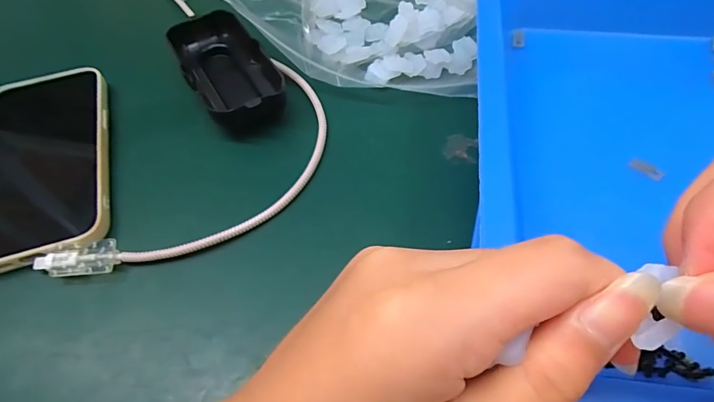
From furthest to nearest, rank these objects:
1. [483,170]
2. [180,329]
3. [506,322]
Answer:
[180,329], [483,170], [506,322]

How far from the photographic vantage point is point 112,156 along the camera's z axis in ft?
0.901

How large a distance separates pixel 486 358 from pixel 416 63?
0.253 m

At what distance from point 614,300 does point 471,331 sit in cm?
3.5

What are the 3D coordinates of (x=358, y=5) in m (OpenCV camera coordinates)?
(0.001, -0.160, 0.351)

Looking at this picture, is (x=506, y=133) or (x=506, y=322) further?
(x=506, y=133)

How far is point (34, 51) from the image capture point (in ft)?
1.673

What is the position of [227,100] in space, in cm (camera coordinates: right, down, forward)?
(-8.8, -6.9, 29.4)

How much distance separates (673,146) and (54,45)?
644mm

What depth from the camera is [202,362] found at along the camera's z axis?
7.88 inches

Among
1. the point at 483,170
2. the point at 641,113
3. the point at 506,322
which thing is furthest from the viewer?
the point at 641,113

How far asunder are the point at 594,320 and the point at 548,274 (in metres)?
0.015

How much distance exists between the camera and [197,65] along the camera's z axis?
30.8 centimetres

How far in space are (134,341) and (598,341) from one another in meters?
0.198

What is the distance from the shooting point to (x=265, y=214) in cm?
24.5

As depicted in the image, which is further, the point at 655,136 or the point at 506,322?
the point at 655,136

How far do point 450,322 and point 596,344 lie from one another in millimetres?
35

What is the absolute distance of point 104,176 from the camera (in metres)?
0.256

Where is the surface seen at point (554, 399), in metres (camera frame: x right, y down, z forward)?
(0.043, 0.043, 0.089)

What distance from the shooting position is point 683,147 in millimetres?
221

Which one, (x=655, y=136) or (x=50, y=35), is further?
(x=50, y=35)

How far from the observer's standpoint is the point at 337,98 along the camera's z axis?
29.0 centimetres

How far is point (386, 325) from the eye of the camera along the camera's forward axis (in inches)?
3.38
